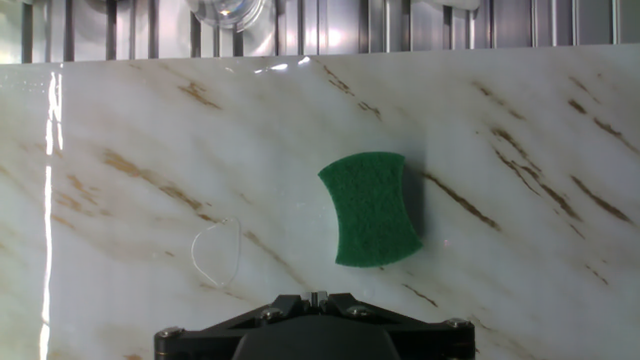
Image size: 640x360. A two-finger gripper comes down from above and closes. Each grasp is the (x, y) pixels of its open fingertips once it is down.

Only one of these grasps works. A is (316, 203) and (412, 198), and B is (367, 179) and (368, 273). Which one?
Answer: A

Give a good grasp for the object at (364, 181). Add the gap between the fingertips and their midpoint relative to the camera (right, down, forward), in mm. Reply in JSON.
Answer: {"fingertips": [[324, 216], [411, 199]], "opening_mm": 83, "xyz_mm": [42, 30, 417]}

